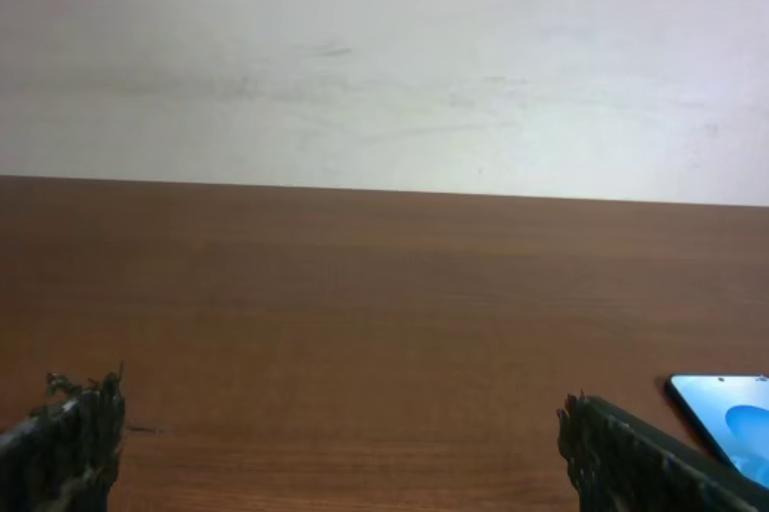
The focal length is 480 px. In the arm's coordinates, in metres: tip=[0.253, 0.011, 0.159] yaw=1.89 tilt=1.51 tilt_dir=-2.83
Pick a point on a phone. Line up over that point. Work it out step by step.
Phone: pixel (757, 430)
Going straight down, the gripper lands: below the image
Offset right in the image ≈ 0.255 m
Offset up in the image ≈ 0.136 m
Image right, in the arm's axes = (cos(yaw), sin(yaw)) = (cos(1.89), sin(1.89)) = (-0.314, 0.949)
Image up, in the arm's axes = (-sin(yaw), cos(yaw)) = (-0.949, -0.314)
Move = offset right × image right + offset up × image up = 0.255 × (-0.314, 0.949) + 0.136 × (-0.949, -0.314) = (-0.209, 0.199) m
Target = tip + move = (0.253, 0.011) + (-0.209, 0.199) = (0.044, 0.210) m
Length of the move = √((-0.209)² + 0.199²) = 0.289 m
Lined up before the move (within 0.02 m)? 0.289 ≥ 0.02, so no
